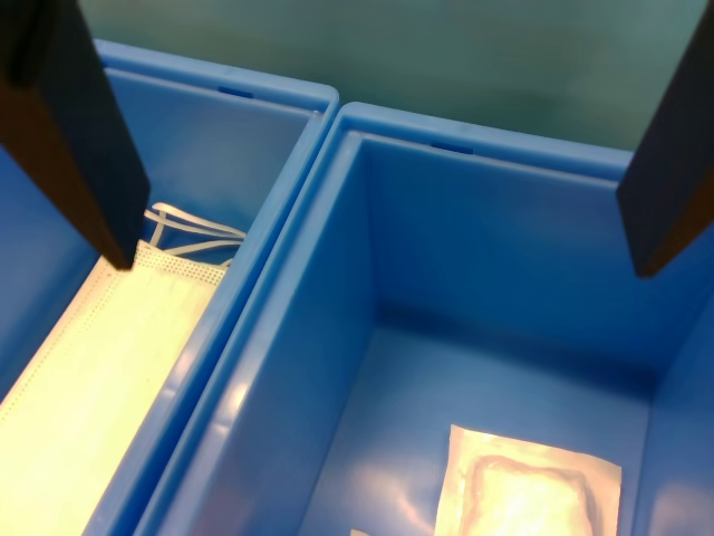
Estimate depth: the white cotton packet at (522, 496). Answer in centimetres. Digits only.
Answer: 27.5
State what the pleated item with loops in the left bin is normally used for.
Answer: Covering the nose and mouth
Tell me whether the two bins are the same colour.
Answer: Yes, both bins are blue.
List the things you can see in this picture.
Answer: Two blue bins, a face mask, a white square packet, dark gripper fingers
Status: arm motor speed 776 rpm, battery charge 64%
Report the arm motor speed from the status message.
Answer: 776 rpm
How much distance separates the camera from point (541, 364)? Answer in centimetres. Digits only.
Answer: 33.3
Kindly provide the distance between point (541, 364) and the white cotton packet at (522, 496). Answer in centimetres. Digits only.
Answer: 7.6
